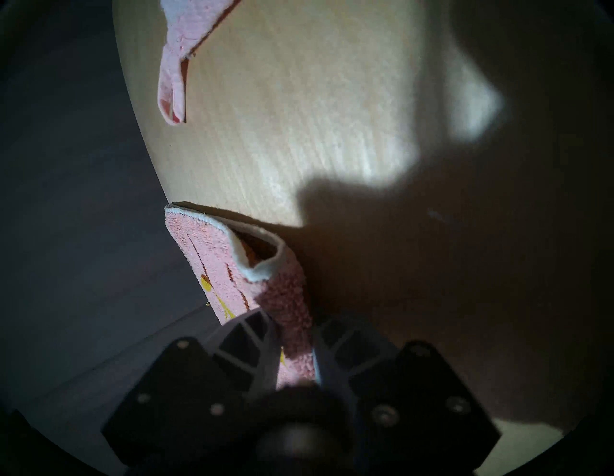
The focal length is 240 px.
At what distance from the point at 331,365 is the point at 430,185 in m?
0.059

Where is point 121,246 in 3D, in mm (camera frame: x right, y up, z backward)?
(-595, -34, -696)

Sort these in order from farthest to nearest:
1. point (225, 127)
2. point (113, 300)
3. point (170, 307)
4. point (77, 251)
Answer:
point (170, 307)
point (113, 300)
point (77, 251)
point (225, 127)

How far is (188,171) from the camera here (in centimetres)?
16.9

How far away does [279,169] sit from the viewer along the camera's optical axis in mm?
84

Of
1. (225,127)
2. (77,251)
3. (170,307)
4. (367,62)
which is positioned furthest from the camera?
(170,307)

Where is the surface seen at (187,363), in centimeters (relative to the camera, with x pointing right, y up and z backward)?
(-3.5, -3.8, -6.4)

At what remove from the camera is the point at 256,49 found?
65 millimetres

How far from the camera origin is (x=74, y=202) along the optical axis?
582mm

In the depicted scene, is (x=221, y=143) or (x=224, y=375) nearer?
(x=224, y=375)

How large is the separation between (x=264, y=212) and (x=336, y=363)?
0.069 m

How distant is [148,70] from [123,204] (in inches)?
27.57

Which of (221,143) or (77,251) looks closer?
(221,143)

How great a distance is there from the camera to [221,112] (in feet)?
0.320

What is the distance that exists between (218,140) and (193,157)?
0.049m

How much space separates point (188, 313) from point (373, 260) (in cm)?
97.4

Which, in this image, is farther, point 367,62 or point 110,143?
point 110,143

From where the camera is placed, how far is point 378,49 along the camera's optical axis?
1.62 inches

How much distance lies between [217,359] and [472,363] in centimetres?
7.6

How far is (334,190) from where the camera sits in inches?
2.68

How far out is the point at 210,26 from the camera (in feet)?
0.235

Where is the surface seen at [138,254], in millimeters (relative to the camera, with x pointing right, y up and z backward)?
(-557, -61, -737)

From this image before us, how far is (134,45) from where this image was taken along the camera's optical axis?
15.9 cm
